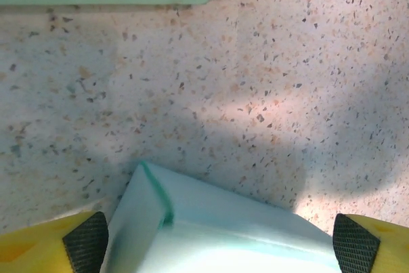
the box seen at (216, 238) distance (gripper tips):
1.1 centimeters
